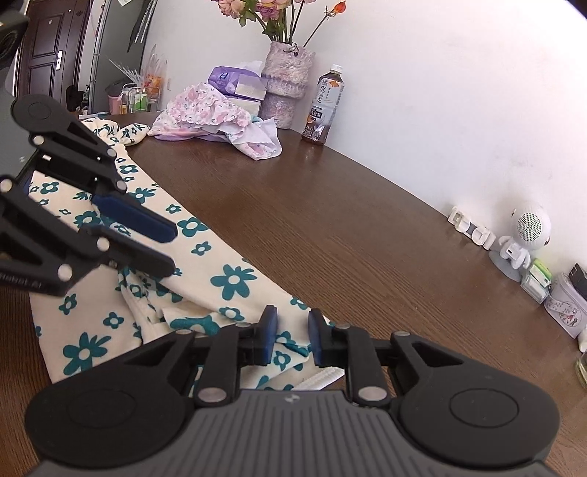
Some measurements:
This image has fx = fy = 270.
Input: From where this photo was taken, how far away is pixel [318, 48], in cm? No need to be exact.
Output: 62
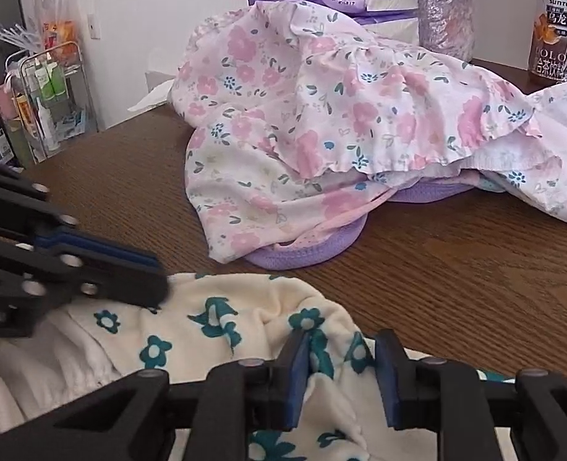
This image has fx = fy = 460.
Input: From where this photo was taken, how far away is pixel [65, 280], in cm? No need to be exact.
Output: 16
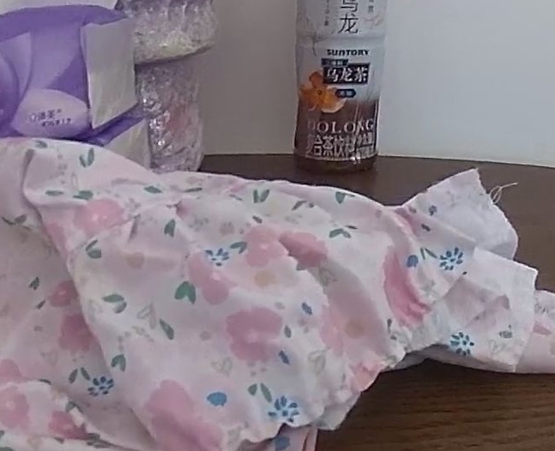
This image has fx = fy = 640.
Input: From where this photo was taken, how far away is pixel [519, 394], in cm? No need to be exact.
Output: 24
